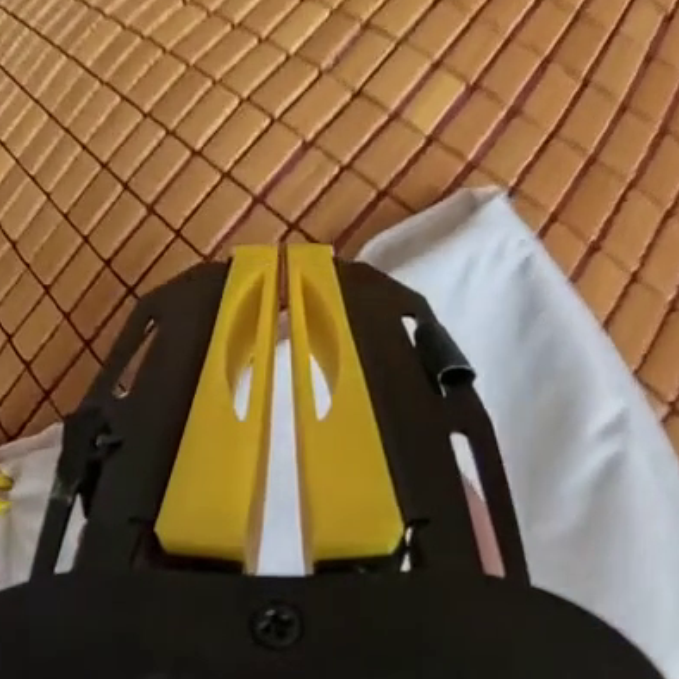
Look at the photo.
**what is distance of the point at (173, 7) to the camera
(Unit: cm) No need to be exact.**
25 centimetres.

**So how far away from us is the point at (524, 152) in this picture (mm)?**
I'd estimate 213 millimetres.

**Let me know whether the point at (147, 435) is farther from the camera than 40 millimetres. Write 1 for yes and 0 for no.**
1

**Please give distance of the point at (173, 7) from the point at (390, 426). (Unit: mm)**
roughly 311 millimetres

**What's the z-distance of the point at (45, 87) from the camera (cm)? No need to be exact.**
Around 27 centimetres.

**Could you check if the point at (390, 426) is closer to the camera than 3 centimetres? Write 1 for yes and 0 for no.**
0

